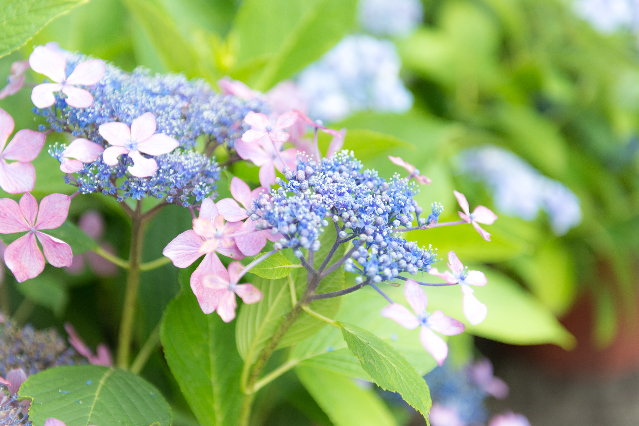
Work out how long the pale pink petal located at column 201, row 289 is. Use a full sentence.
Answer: The object referred to as the pale pink petal located at column 201, row 289 is roughly 19 millimeters long.
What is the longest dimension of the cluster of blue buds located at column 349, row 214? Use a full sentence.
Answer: Measured end to end, the cluster of blue buds located at column 349, row 214 is approximately 58 millimeters.
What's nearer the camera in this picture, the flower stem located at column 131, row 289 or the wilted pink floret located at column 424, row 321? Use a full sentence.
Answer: Measured from the camera, the closer of the flower stem located at column 131, row 289 and the wilted pink floret located at column 424, row 321 is the wilted pink floret.
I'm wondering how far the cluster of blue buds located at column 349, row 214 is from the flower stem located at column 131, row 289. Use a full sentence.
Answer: Measured in 3D, the distance from the flower stem located at column 131, row 289 to the cluster of blue buds located at column 349, row 214 is 115 millimeters.
